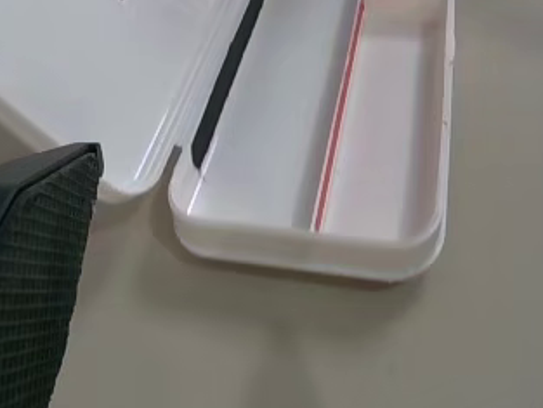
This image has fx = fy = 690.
What distance is the point at (78, 66) from the camera at?
a) 22 centimeters b) 76 centimeters c) 41 centimeters d) 142 centimeters
Answer: a
Which sits in front relative to the camera, the point at (287, 252) or the point at (219, 160)?
a) the point at (219, 160) b) the point at (287, 252)
Answer: b
what is distance of the point at (148, 7) to the camera
a) 34 centimeters b) 24 centimeters
Answer: b
Find the depth of the point at (288, 138).
a) 11 centimeters b) 17 centimeters c) 7 centimeters d) 26 centimeters
Answer: d
Measure how far the point at (288, 138) and the point at (148, 7) are from each other.
a) 7 centimeters b) 4 centimeters c) 3 centimeters d) 2 centimeters
Answer: a
In this picture, how far from the camera is the point at (408, 65)?
a) 61 centimeters b) 133 centimeters c) 289 centimeters d) 28 centimeters
Answer: d
